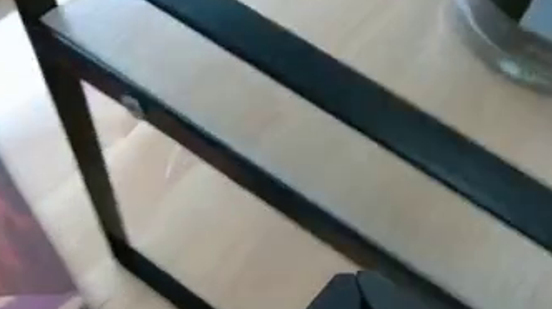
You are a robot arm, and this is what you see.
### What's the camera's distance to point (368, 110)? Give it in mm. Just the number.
89

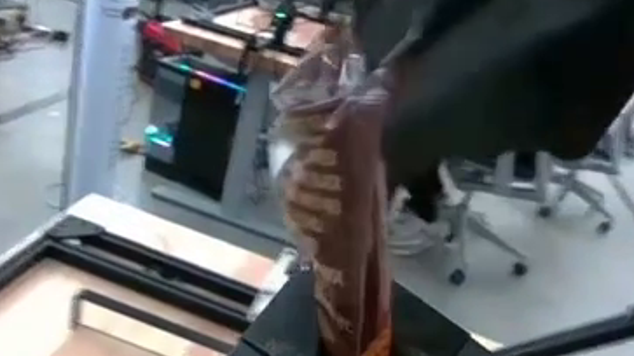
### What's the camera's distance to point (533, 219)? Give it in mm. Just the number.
3434

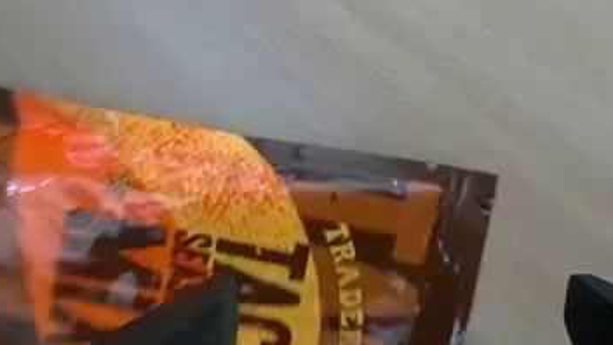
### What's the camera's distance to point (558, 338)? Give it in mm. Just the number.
118

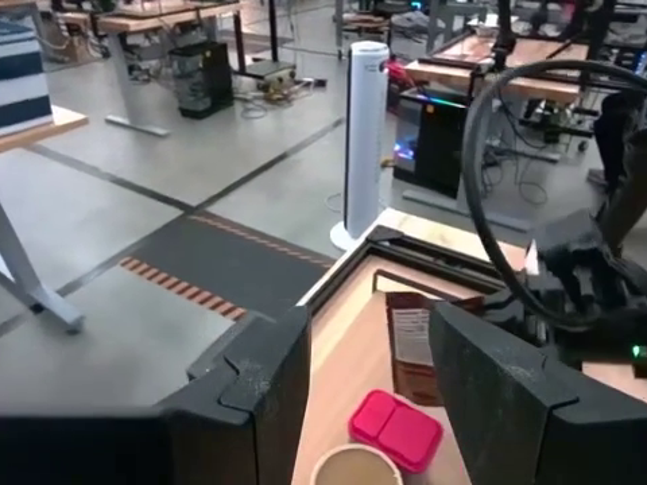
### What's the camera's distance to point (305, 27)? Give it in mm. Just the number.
5460

